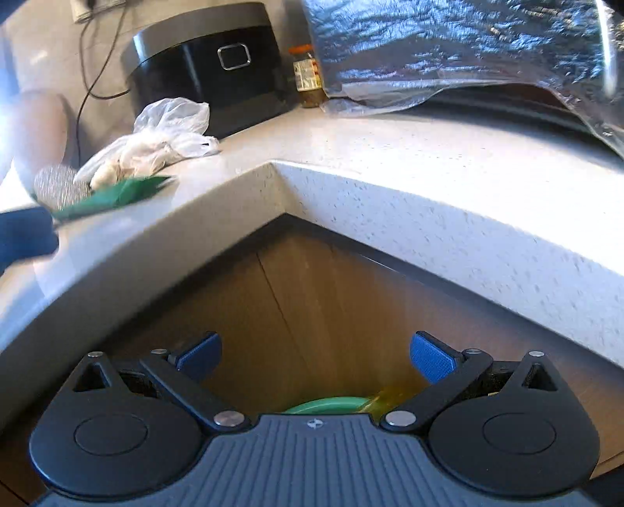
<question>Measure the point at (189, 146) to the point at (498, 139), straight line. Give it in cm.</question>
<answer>35.1 cm.</answer>
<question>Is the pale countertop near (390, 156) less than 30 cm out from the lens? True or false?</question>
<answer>True.</answer>
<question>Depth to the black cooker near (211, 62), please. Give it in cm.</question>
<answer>32.8 cm.</answer>
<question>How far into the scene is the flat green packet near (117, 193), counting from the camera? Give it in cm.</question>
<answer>26.3 cm.</answer>
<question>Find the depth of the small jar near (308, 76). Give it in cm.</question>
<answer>41.5 cm.</answer>
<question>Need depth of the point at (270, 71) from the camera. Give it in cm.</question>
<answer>39.6 cm.</answer>
